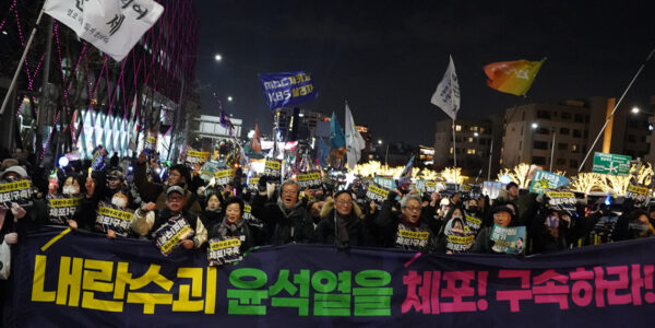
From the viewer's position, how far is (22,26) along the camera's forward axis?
21484 millimetres

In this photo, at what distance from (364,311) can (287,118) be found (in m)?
44.5

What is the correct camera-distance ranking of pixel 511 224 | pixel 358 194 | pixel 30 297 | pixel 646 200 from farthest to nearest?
pixel 358 194
pixel 646 200
pixel 511 224
pixel 30 297

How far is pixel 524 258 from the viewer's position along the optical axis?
5.72 m

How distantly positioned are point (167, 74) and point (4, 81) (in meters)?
34.5

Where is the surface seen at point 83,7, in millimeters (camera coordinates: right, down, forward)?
(-3169, -2035, 6746)

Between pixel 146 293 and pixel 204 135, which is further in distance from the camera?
pixel 204 135

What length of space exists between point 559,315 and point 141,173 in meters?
5.50

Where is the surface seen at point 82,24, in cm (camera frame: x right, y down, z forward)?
(-318, -181, 675)

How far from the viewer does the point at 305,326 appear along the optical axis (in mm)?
5305

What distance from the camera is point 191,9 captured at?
66562mm

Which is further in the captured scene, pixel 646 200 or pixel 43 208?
pixel 646 200

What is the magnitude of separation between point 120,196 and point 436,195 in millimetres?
7150

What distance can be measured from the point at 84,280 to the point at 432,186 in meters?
8.87

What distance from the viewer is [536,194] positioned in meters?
7.20

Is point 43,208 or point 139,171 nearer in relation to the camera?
point 43,208

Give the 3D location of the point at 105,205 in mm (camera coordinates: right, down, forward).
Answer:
(-2262, 417, 5289)

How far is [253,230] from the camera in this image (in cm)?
639

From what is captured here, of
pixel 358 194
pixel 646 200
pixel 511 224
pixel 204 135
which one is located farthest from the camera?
pixel 204 135

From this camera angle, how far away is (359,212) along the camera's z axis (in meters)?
6.09

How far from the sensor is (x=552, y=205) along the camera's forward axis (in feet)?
22.7

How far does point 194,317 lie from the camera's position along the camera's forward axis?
17.1 feet

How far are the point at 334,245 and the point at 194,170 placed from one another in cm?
497
